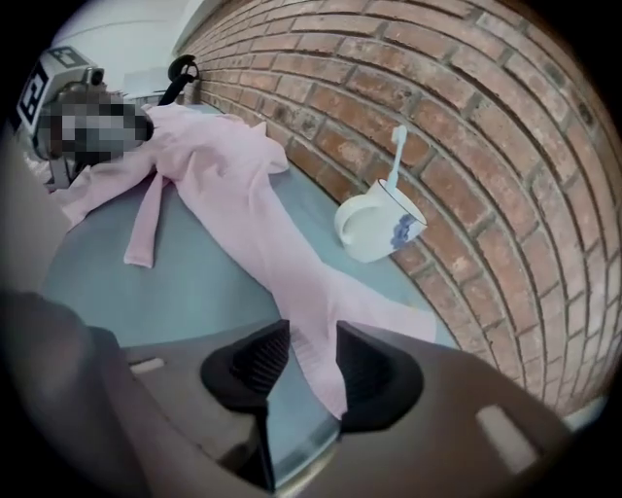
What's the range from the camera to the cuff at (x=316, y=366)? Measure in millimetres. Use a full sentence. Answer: Measured from the camera, the cuff at (x=316, y=366) is 99 mm away.
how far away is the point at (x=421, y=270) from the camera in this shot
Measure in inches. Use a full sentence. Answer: The point at (x=421, y=270) lies at roughly 8.4 in from the camera.
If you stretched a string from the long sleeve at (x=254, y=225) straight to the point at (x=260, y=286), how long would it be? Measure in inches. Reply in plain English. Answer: Straight-line distance, the long sleeve at (x=254, y=225) to the point at (x=260, y=286): 2.5 in.
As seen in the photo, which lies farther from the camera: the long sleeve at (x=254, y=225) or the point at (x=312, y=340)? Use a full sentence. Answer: Of the long sleeve at (x=254, y=225) and the point at (x=312, y=340), the camera is farther from the long sleeve at (x=254, y=225).
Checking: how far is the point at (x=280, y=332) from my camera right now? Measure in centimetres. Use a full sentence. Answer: Relative to the camera, the point at (x=280, y=332) sits at a depth of 8.7 cm.
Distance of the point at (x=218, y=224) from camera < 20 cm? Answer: yep
